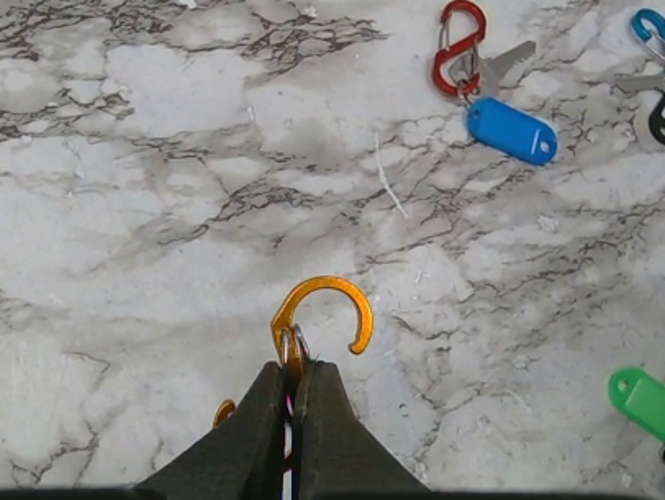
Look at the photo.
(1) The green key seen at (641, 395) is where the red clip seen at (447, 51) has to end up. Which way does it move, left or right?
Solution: right
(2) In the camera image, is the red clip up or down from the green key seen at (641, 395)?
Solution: up
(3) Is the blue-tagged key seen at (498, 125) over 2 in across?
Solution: no
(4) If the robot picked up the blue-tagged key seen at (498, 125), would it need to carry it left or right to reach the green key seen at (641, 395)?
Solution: right
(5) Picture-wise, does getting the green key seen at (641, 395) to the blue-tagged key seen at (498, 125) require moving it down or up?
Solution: up
